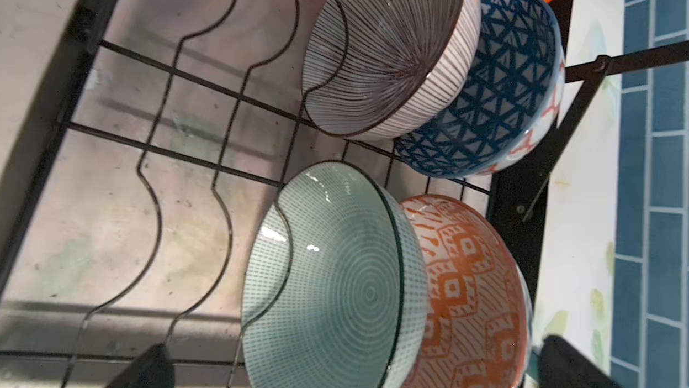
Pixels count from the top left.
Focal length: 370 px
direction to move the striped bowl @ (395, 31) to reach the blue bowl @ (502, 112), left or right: right
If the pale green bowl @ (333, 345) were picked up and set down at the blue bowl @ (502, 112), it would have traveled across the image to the right.
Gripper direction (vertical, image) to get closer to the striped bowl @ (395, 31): up.
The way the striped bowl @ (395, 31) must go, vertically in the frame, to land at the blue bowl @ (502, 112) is down.
